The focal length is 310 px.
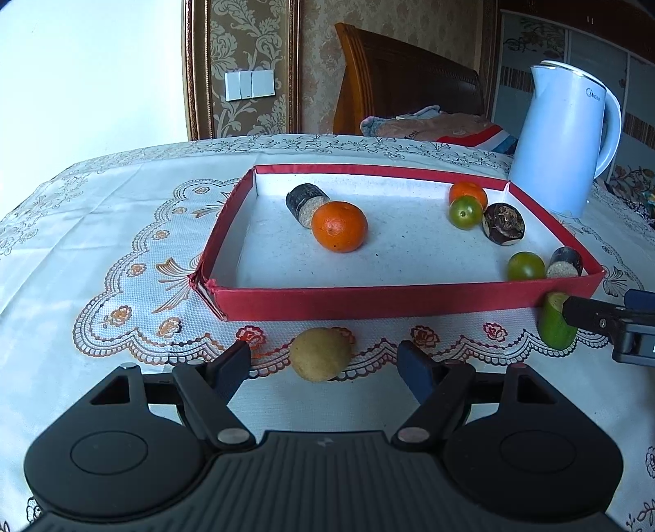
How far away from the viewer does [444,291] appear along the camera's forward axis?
17.3 centimetres

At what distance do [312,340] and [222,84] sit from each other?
866 millimetres

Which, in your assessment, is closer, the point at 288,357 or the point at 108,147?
the point at 288,357

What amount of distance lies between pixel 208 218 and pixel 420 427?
0.915ft

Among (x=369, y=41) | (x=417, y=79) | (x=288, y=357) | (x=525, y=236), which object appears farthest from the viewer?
(x=417, y=79)

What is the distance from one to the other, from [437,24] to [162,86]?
175.6 cm

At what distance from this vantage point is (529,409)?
61 mm

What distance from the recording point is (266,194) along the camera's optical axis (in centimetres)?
32.2

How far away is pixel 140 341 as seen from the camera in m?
0.165

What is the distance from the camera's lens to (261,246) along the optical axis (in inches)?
9.70

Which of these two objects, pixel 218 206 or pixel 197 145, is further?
pixel 197 145

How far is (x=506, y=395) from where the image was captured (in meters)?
0.070

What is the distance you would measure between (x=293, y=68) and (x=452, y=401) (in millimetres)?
1085

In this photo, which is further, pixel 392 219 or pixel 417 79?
pixel 417 79

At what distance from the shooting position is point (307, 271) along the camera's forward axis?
22.5 cm

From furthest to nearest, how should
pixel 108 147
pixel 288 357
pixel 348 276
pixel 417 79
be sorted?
pixel 417 79, pixel 108 147, pixel 348 276, pixel 288 357

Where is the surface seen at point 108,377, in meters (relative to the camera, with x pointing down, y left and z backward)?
(0.034, 0.069, -0.075)

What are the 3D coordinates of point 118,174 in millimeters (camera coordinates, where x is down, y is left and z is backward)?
(-163, 346, -412)

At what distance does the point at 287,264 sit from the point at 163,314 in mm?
99

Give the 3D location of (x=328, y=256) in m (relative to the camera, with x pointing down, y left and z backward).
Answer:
(-0.012, -0.003, -0.240)

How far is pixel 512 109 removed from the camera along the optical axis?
8.820 feet

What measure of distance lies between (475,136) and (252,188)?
1389 millimetres

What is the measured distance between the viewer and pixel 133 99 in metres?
0.604
